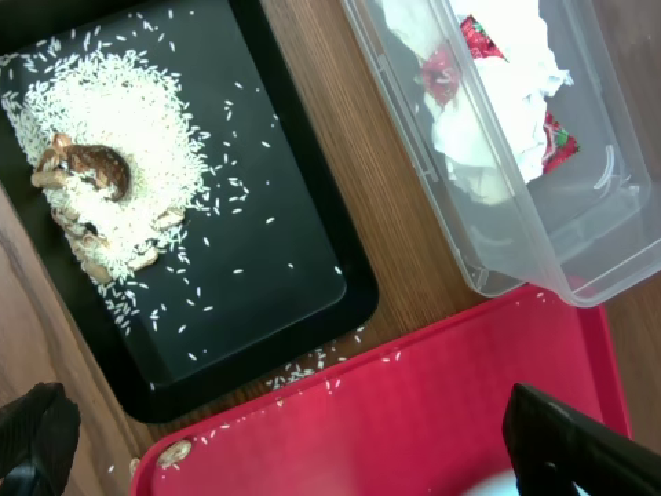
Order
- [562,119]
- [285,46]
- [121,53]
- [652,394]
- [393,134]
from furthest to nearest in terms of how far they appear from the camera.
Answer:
[652,394] > [562,119] > [393,134] > [285,46] > [121,53]

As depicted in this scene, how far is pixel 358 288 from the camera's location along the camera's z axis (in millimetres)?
338

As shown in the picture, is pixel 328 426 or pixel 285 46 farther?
pixel 328 426

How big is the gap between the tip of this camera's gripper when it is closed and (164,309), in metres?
0.24

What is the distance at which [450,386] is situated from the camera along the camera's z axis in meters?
0.38

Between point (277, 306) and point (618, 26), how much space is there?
0.34 meters

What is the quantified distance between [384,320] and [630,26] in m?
0.29

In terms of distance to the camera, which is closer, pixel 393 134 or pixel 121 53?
pixel 121 53

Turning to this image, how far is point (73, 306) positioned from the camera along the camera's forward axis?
267mm

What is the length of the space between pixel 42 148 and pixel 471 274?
33.1 centimetres

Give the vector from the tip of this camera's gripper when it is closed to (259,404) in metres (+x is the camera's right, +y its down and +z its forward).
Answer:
(-0.045, 0.085, 0.242)

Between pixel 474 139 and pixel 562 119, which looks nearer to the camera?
pixel 474 139

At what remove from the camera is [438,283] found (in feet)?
1.23

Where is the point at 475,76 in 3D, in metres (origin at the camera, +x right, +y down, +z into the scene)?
(0.080, -0.095, 0.256)

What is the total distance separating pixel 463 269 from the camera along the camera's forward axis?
0.37m

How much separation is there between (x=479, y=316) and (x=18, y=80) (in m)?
0.38

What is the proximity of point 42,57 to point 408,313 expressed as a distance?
0.32 meters

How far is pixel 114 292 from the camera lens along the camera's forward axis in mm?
301

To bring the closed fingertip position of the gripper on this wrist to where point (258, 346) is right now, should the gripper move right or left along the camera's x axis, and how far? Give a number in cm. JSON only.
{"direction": "left", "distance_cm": 4.5}

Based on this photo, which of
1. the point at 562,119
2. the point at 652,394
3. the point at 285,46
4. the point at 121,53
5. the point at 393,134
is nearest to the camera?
the point at 121,53

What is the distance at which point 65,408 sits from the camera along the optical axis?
0.286 feet

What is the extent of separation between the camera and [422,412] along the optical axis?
378 mm

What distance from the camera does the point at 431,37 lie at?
0.32 m

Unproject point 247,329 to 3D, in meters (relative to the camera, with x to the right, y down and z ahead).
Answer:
(-0.063, 0.061, 0.331)

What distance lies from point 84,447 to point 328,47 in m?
0.34

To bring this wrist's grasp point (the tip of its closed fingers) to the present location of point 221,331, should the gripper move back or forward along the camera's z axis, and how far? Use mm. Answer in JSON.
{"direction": "forward", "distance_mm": 231}

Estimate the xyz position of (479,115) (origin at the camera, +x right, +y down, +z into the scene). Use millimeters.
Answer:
(84, -76, 262)
